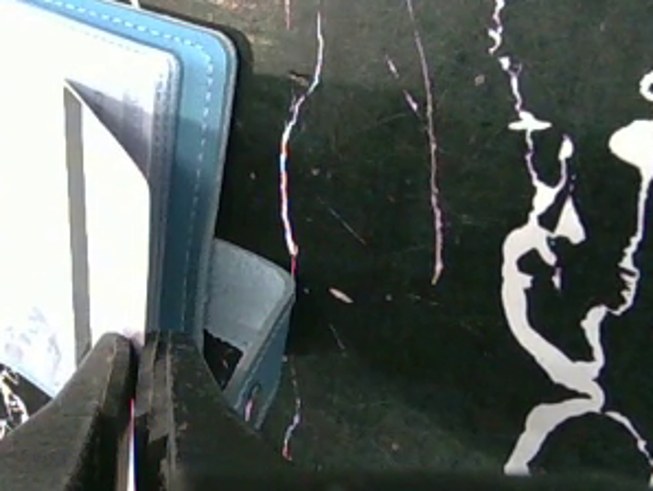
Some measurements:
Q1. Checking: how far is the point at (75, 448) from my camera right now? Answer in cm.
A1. 8.9 cm or so.

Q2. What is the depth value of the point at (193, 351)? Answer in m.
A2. 0.130 m from the camera.

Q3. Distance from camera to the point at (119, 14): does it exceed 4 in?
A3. yes

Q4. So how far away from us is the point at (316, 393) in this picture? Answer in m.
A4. 0.171 m from the camera.

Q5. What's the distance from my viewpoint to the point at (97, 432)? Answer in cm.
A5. Maybe 9.6 cm.

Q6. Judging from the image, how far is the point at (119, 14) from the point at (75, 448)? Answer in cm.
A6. Approximately 9.4 cm.

